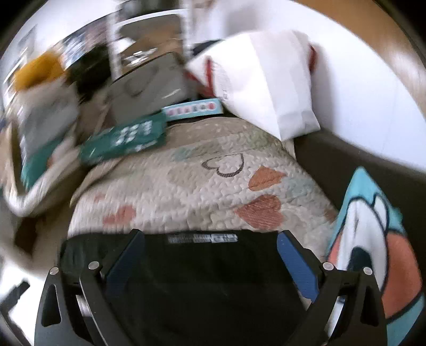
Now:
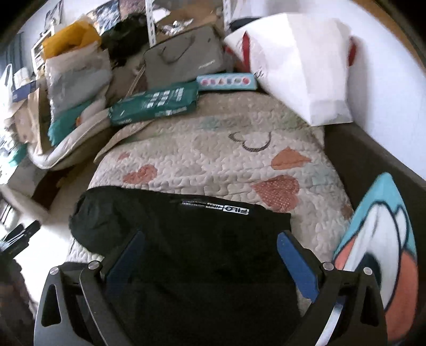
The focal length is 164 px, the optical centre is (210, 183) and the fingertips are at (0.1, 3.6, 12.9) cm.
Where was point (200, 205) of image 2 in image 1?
[187, 240]
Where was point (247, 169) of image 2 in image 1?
[226, 196]
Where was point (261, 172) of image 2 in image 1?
[240, 197]
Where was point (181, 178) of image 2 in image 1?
[163, 215]
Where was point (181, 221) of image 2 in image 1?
[170, 259]
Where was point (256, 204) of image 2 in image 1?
[242, 228]
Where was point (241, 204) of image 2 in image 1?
[227, 232]
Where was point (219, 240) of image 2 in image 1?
[210, 271]
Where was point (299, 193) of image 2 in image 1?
[282, 209]
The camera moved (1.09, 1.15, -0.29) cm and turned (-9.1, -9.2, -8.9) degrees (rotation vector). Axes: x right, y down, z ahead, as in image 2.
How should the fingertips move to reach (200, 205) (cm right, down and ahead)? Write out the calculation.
Same point in image 1: (187, 240)
Lens distortion: small
With the camera's turn undone = (187, 240) rotated by (9.1, 9.2, 8.9) degrees = (208, 210)
Parallax in x = 208 - 200 = 8 px, too small to triangulate
Estimated depth ≈ 30.3 cm
Right of the camera = (x - centre x) · depth / focal length = (200 - 210) · 30.3 / 164 = -1.8 cm
Down from the camera = (y - centre y) · depth / focal length = (205 - 183) · 30.3 / 164 = 4.1 cm
Offset = (right, down, depth) - fingertips = (-1.8, 4.1, 30.3) - (0.1, 3.6, 12.9) = (-1.9, 0.5, 17.4) cm
Between the fingers? no
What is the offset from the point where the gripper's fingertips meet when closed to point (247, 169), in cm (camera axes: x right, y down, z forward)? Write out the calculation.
Same point in image 1: (226, 196)
Lens distortion: small
With the camera's turn undone = (226, 196) rotated by (9.1, 9.2, 8.9) degrees = (253, 174)
Parallax in x = 253 - 247 = 6 px, too small to triangulate
Estimated depth ≈ 35.6 cm
Right of the camera = (x - centre x) · depth / focal length = (247 - 210) · 35.6 / 164 = 8.0 cm
Down from the camera = (y - centre y) · depth / focal length = (169 - 183) · 35.6 / 164 = -3.0 cm
Offset = (right, down, depth) - fingertips = (8.0, -3.0, 35.6) - (0.1, 3.6, 12.9) = (7.9, -6.6, 22.7) cm
Between the fingers? no
